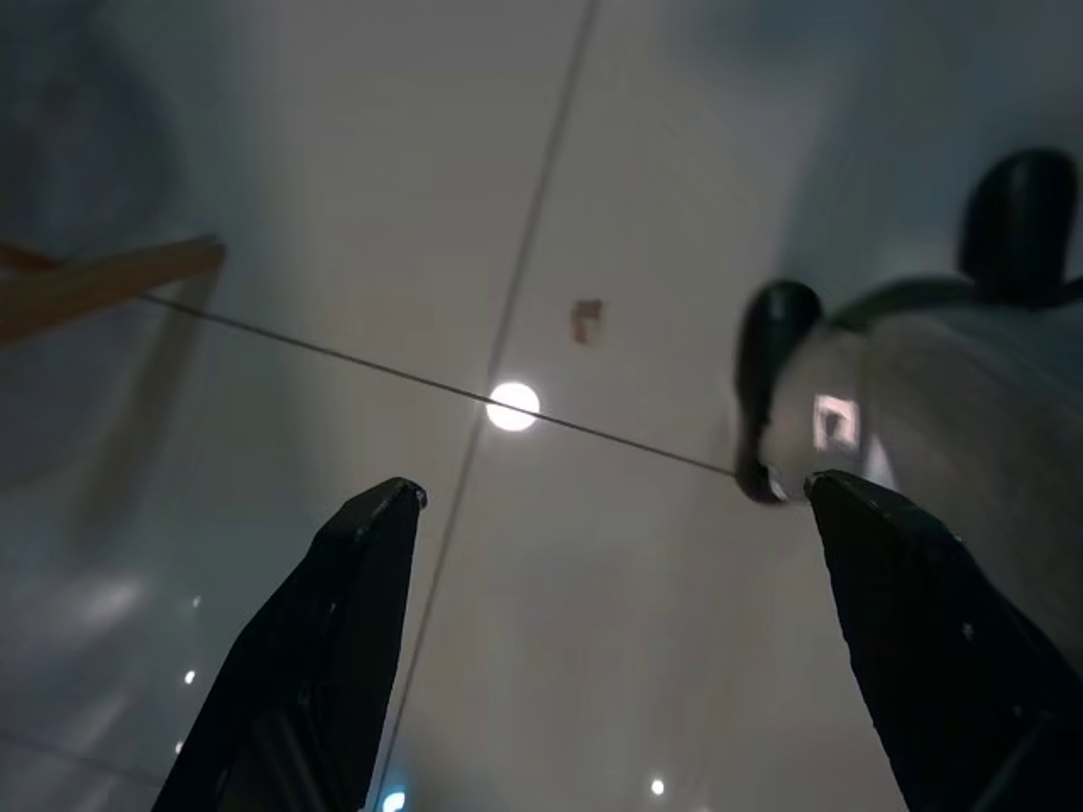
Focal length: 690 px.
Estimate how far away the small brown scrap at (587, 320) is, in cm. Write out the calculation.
Real size ≈ 3.9 cm
Opposite edges: (587, 300), (587, 344)
Size in pixels = 344 − 300 = 44 px
Depth = focal length × real size / size in pixels = 690 × 3.9 / 44 = 61.2 cm
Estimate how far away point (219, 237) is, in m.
0.63
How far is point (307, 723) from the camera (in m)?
0.07
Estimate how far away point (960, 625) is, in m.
0.07
